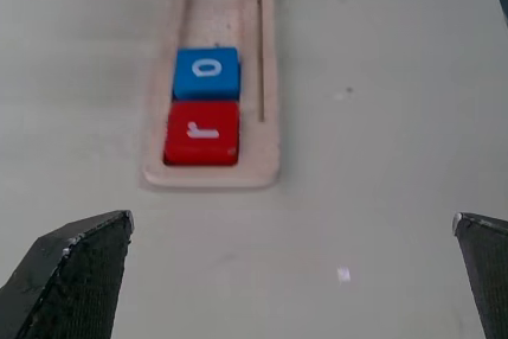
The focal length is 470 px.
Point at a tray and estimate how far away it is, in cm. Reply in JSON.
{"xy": [223, 1], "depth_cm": 25.9}
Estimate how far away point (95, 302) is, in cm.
8.0
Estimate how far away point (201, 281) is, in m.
0.17
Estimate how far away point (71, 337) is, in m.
0.07
